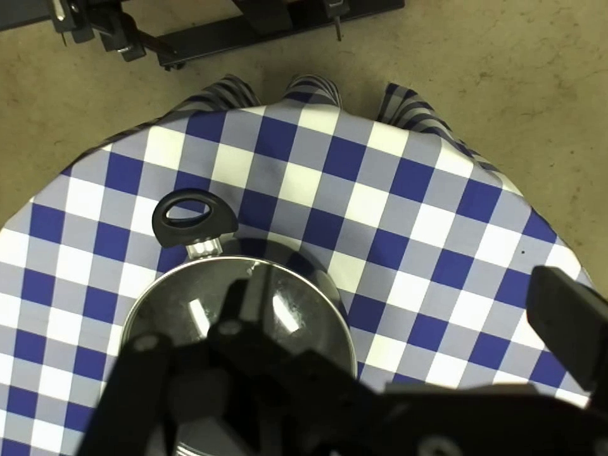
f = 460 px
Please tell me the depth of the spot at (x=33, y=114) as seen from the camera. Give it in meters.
around 1.241 m
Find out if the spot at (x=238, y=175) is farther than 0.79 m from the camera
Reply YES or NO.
NO
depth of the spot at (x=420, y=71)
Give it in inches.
around 45.7 in
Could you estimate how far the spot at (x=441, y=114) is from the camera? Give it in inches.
around 46.7 in
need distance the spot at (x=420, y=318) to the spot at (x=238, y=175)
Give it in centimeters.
around 27.9 cm
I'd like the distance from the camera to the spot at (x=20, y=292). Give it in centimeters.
around 59.1 cm
